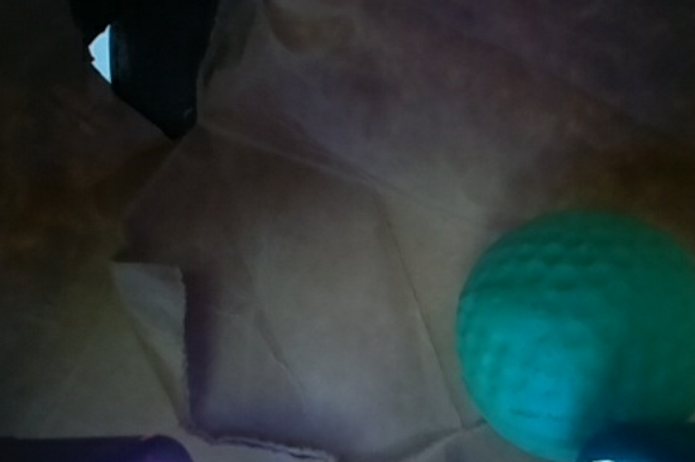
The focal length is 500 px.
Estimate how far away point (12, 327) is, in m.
0.094
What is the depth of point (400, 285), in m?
0.100
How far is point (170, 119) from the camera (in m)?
0.099
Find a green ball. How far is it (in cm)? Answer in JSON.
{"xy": [589, 332], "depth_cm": 6.5}
